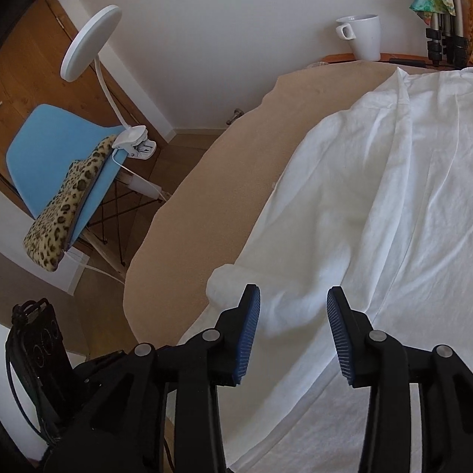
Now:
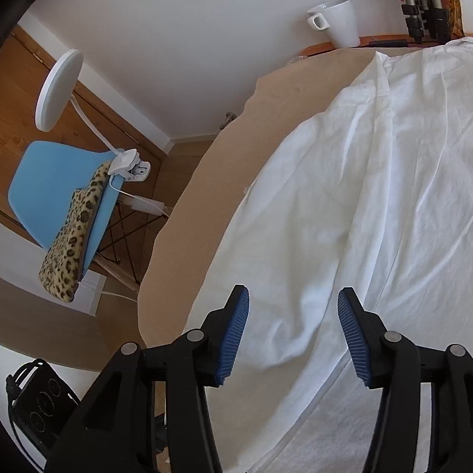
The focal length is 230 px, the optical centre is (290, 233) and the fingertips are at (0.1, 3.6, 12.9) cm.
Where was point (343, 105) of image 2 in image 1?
[366, 106]
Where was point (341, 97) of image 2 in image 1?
[365, 99]
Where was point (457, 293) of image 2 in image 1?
[463, 284]
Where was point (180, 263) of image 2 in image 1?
[180, 241]
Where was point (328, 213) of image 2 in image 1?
[349, 201]
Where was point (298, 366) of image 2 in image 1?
[302, 342]
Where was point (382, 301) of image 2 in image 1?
[395, 286]
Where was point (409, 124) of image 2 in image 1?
[423, 134]
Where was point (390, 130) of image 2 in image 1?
[410, 134]
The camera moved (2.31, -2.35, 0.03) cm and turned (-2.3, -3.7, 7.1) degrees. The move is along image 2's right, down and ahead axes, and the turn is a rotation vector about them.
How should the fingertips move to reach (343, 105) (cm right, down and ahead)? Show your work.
Same point in image 1: (366, 106)
Lens distortion: too large to triangulate
Depth by eye ≈ 19.5 cm
Right of the camera ≈ 5.1 cm
Down from the camera ≈ -12.4 cm
From the fingertips = (right, down, depth) - fingertips = (5.1, -12.4, 19.5) - (0.1, 3.6, 12.9) = (5.0, -16.0, 6.6) cm
Between the fingers? no
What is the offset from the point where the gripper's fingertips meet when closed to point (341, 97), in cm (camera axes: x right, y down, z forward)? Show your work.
Same point in image 1: (365, 99)
Lens distortion: too large to triangulate
Depth by eye ≈ 20.0 cm
Right of the camera ≈ 5.2 cm
Down from the camera ≈ -13.8 cm
From the fingertips = (right, down, depth) - fingertips = (5.2, -13.8, 20.0) - (0.1, 3.6, 12.9) = (5.1, -17.4, 7.1) cm
Between the fingers? no
